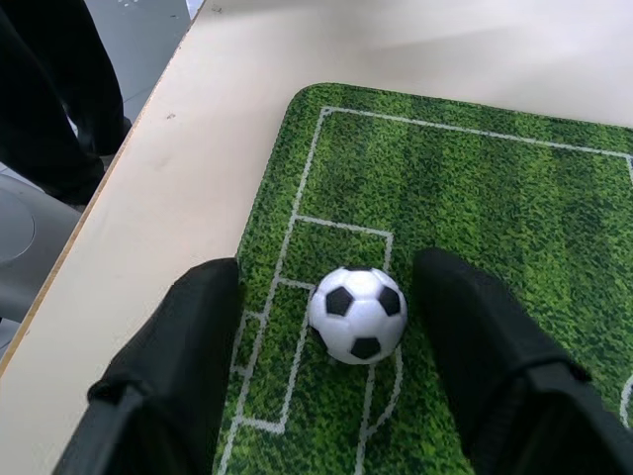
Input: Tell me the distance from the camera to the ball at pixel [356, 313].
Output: 8.5 cm.
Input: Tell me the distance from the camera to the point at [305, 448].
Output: 8.5 cm.
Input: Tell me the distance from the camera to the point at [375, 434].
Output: 8.7 cm.
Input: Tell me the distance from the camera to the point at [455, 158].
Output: 12.7 cm.
